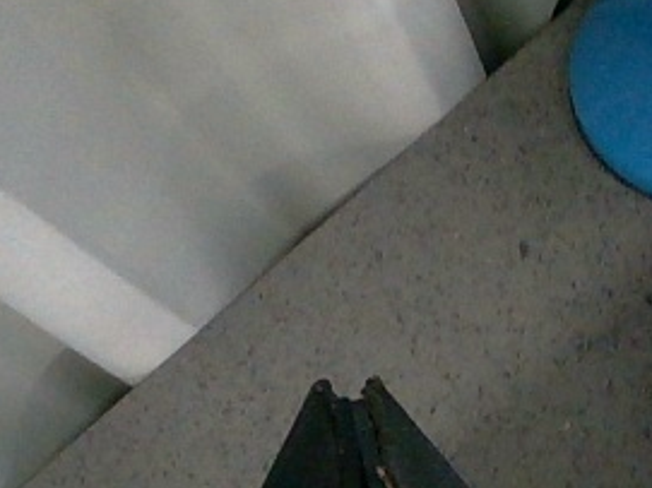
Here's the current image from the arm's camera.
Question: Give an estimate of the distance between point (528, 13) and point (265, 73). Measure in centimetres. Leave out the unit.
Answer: 14.2

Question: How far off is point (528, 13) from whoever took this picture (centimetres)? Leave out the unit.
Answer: 45.0

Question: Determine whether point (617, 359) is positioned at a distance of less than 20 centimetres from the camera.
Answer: no

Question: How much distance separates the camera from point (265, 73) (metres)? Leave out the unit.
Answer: 0.380

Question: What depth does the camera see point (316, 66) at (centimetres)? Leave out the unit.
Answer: 38.6

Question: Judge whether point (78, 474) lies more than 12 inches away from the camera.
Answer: yes

